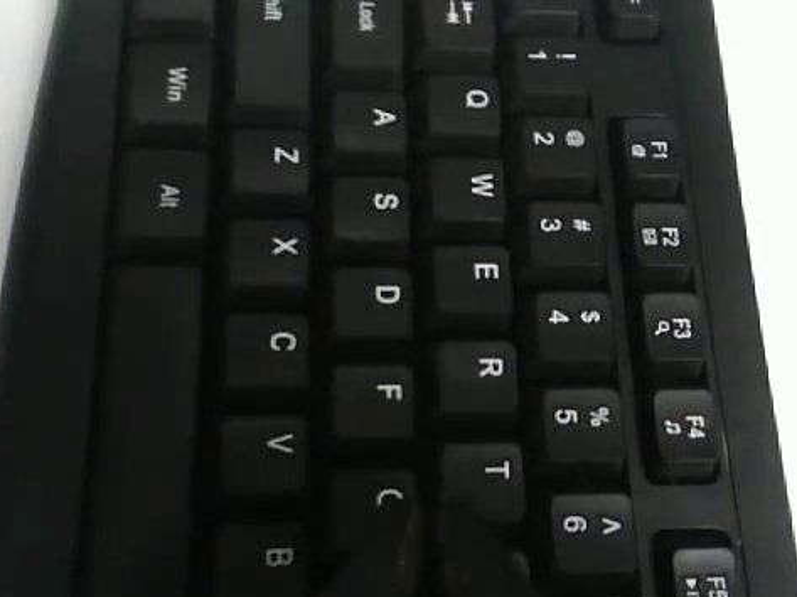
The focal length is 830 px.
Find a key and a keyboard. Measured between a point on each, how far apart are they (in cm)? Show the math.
Key: at (273, 43), depth ≈ 16.6 cm
Keyboard: at (356, 260), depth ≈ 15.7 cm
Offset in the image plane ≈ 4.8 cm
Depth offset = 16.6 - 15.7 = 0.9 cm
Total distance = √(offset in the image plane² + depth offset²) = √(4.8² + 0.9²) = 4.9 cm
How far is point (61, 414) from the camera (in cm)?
14.5
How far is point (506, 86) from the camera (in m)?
0.170
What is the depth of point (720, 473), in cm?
15.3
